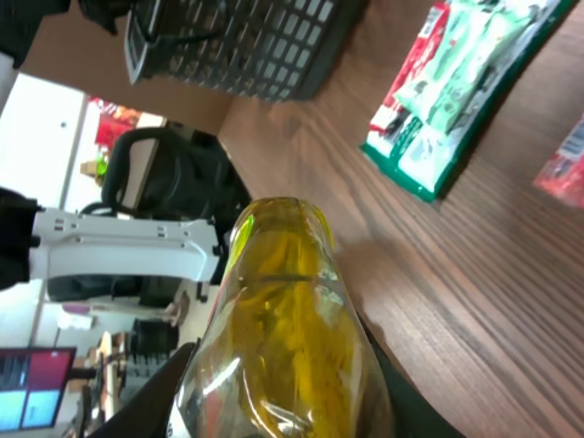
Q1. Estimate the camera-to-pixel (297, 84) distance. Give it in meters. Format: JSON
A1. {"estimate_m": 0.63}

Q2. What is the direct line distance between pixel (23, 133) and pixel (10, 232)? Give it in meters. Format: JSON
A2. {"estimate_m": 2.32}

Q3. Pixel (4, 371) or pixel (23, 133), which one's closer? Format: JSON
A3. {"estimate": "pixel (4, 371)"}

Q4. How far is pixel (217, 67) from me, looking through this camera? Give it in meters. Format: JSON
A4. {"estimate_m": 0.56}

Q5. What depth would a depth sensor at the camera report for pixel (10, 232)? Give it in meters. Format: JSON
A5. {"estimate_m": 0.36}

